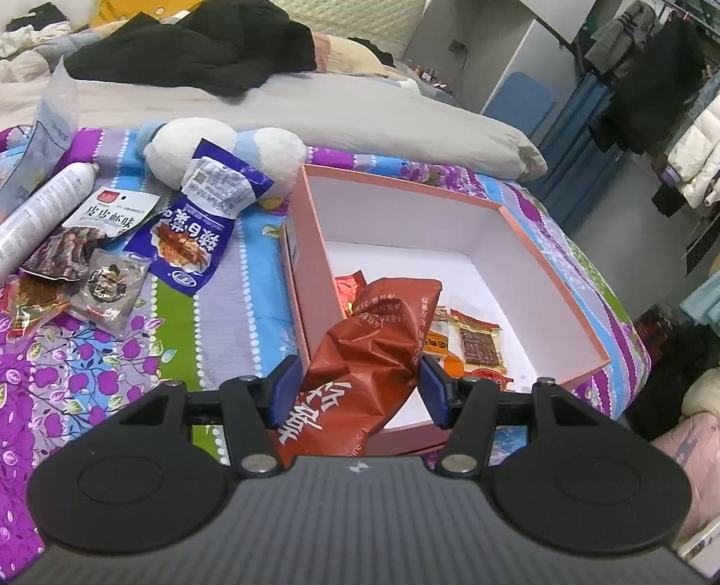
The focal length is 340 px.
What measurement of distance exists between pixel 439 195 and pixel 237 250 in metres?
0.285

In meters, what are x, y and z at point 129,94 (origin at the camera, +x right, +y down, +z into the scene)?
(-0.451, -0.381, 0.460)

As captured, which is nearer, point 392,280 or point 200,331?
point 392,280

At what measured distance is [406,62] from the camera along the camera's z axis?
1754 millimetres

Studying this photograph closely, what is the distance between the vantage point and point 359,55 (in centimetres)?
100.5

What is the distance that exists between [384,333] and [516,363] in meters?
0.372

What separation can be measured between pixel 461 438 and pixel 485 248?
522mm

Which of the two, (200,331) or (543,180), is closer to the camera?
(200,331)

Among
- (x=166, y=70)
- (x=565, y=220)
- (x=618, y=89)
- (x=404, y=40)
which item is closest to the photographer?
(x=166, y=70)

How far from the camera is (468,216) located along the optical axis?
507 mm

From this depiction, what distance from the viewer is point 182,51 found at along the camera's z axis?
0.508 meters

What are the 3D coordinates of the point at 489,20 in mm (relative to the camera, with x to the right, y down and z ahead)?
(827, -1719, 1506)

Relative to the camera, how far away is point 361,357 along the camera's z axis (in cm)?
14.6

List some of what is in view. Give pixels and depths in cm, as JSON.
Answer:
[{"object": "pink box", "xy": [311, 253], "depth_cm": 31.3}, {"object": "bedspread", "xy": [134, 357], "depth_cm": 27.1}, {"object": "crumpled red-brown snack bag", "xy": [366, 357], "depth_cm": 14.6}, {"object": "blue packet", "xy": [198, 239], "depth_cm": 36.1}]

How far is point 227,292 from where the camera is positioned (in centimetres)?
35.8

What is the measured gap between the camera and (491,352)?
43.8 cm

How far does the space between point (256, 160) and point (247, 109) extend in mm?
265

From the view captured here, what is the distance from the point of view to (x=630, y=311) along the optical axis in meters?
1.804
